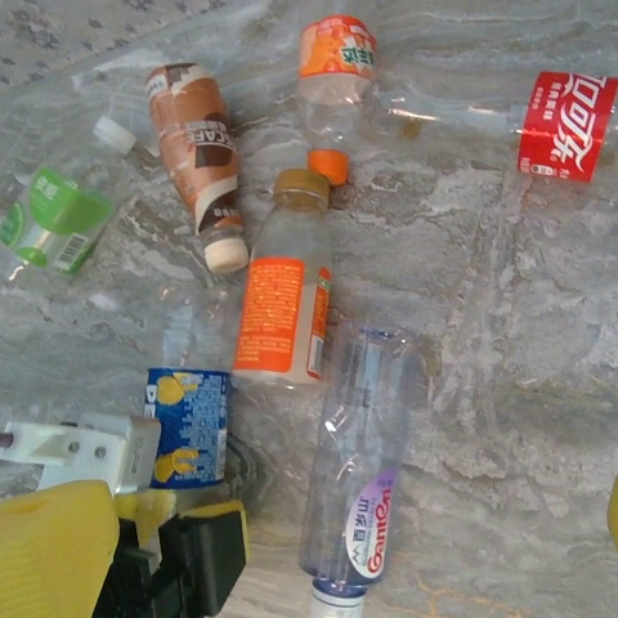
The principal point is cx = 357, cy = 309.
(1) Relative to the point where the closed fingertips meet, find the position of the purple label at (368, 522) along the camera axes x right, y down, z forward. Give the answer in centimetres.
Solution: [0.6, 8.7, 19.5]
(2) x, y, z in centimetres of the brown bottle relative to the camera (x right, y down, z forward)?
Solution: [-12.9, -15.4, 38.2]
